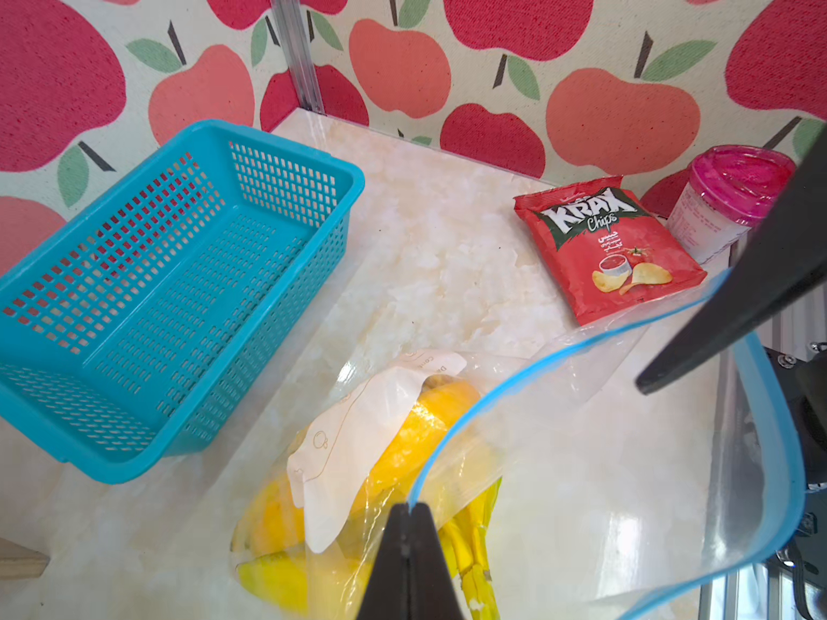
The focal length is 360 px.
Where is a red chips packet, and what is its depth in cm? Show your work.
Pixel: (615, 258)
Edge pixels: (550, 272), (651, 215)
Apparent size = √((651 - 550)² + (272 - 215)²) = 116 px
True size ≈ 14.3 cm
Depth = focal length · true size / apparent size = 360 · 14.3 / 116 = 44.4 cm
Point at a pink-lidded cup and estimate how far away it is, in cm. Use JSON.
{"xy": [737, 175], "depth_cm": 37.3}
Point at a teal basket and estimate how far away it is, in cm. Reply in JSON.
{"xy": [117, 345], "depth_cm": 42.4}
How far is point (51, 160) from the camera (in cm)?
41.5
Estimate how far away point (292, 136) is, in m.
0.617
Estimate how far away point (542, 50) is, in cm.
47.1
